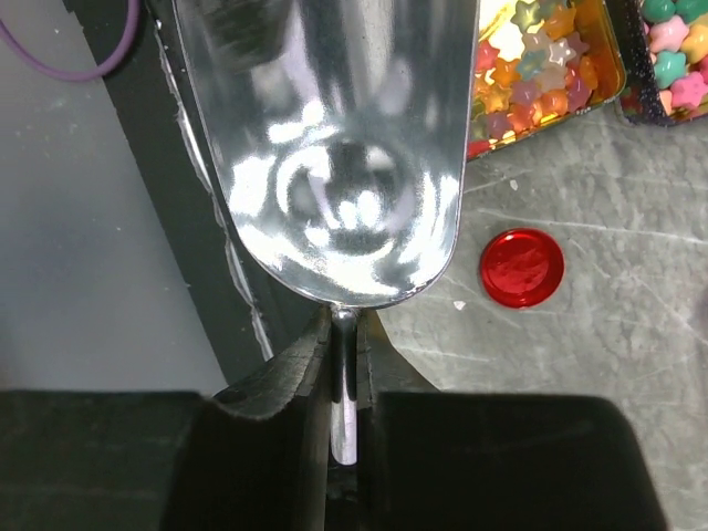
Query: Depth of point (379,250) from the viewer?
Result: Approx. 10.7cm
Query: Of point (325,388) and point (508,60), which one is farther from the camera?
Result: Point (508,60)
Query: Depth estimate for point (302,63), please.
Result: Approx. 9.0cm
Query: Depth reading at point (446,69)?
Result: Approx. 9.4cm
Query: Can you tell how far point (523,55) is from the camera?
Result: Approx. 30.3cm
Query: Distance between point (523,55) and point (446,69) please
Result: Approx. 25.1cm
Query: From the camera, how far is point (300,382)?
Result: Approx. 8.3cm
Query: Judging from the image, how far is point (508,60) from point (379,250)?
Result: Approx. 26.3cm
